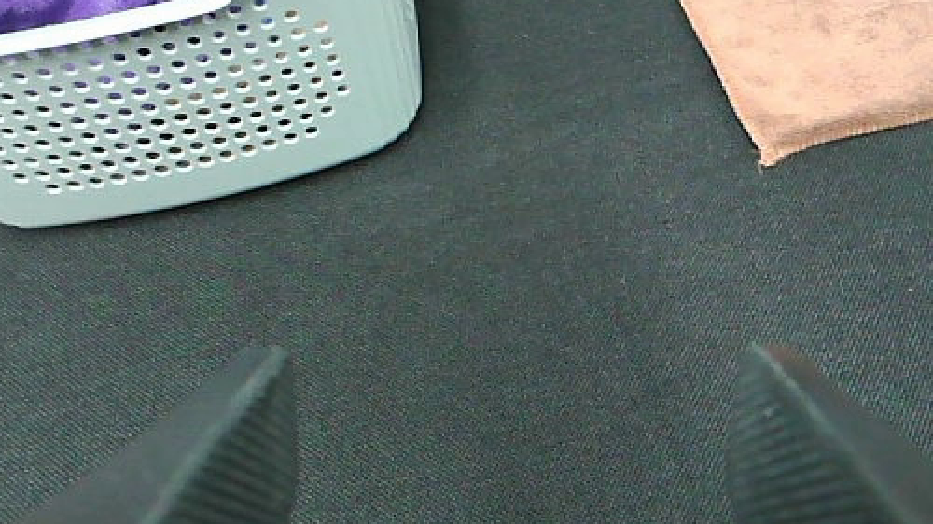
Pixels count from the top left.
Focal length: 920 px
Taken left-right from the claw, the basket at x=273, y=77 is located 10.2 cm left.
The axial distance from the jaws to the basket is 30.0 cm.
